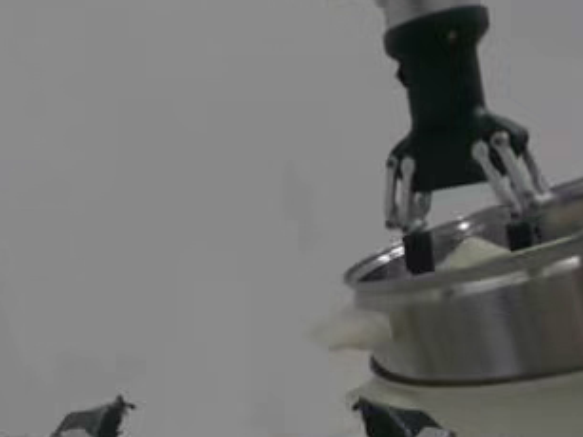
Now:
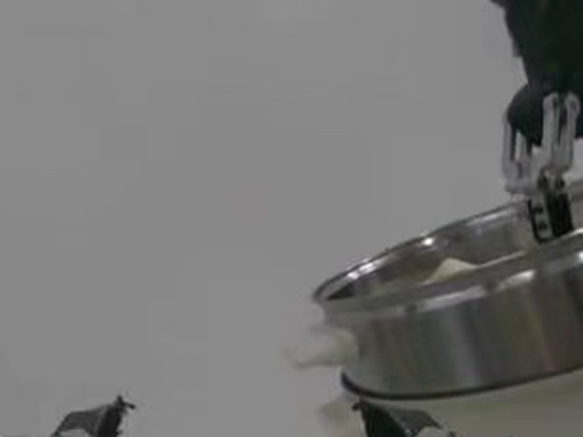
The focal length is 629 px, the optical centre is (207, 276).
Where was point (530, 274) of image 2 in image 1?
[577, 261]
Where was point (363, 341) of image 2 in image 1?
[396, 324]
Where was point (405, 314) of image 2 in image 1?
[440, 298]
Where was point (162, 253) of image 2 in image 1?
[185, 234]
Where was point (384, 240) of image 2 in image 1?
hidden
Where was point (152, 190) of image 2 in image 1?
[177, 170]
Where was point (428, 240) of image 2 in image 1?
[464, 224]
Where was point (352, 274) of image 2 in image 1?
[383, 257]
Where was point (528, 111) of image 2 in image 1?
moved
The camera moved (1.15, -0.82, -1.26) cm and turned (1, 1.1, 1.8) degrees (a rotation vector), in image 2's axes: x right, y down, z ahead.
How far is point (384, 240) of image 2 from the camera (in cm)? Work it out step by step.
Match in image 1: hidden, so can't triangulate
Depth by eye ≈ 77.4 cm
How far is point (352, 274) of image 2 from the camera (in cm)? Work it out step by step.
Match in image 1: (383, 257)
Lens distortion: small
Without the rotation = (383, 257) rotated by (-1, -1.1, -1.8) degrees = (369, 263)
Shift in x = 369 - 352 = 17 px
Pixels from centre = 369 - 207 = 162 px
Depth = (focal length · move right - pixels from centre · move ahead) / shift = (629 · 1.15 - 162 · (-1.26)) / 17 = (723.35 - (-204.12)) / 17 = 927.47 / 17 = 54.6 cm
